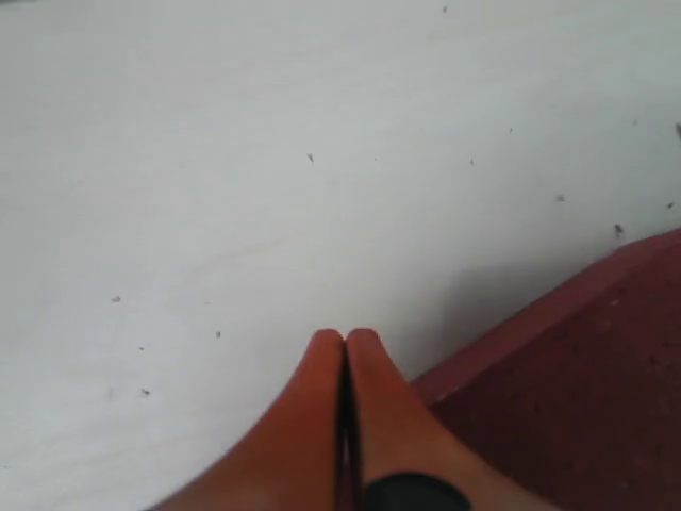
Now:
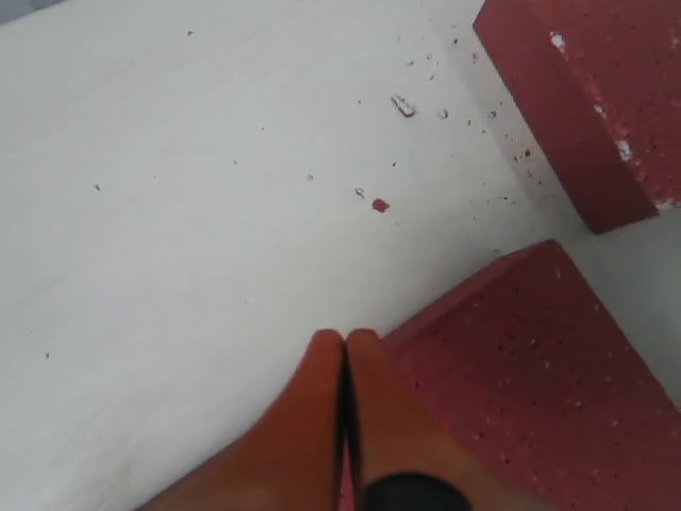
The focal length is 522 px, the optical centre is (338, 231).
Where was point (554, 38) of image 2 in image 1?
out of view
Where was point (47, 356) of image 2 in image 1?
[214, 333]
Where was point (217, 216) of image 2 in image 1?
[434, 217]
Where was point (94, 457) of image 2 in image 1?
hidden
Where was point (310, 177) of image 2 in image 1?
[554, 194]
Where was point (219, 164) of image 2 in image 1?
[448, 156]
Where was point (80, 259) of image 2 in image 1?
[271, 230]
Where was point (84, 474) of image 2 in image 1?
hidden
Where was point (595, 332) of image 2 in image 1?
out of view
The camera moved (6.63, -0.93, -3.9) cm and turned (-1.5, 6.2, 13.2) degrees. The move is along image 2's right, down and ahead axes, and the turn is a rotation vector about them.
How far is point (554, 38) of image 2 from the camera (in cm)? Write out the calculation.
Same point in image 1: out of view, so can't triangulate
Estimated depth: about 21.4 cm
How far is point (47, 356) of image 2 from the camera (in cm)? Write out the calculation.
Same point in image 1: (214, 333)
Lens distortion: small
Corrected for the turn = (214, 333) rotated by (1.5, -6.2, -13.2) degrees = (180, 355)
Shift in x = 180 - 47 = 133 px
Pixels from centre = 180 - 338 = -158 px
Depth = (focal length * move right - pixels from centre * move ahead) / shift = (522 * 6.63 - (-158) * (-3.9)) / 133 = (3460.86 - 616.2) / 133 = 2844.66 / 133 = 21.4 cm
